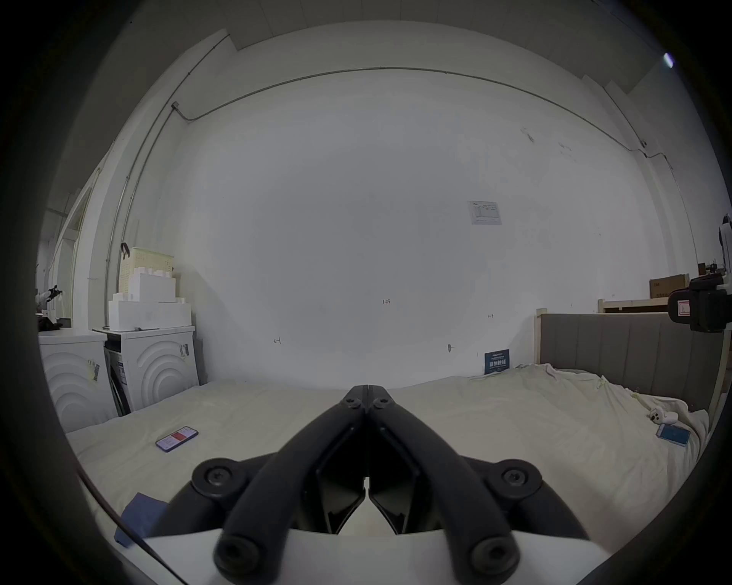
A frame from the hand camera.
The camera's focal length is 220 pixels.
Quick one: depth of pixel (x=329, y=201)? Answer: 1.22 m.
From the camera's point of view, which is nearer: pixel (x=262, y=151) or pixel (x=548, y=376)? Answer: Pixel (x=548, y=376).
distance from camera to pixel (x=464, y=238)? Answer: 1.17 m.
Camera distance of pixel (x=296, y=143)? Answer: 1.26 m.
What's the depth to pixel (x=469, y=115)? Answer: 1.23 m.
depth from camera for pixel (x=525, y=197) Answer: 1.16 m.
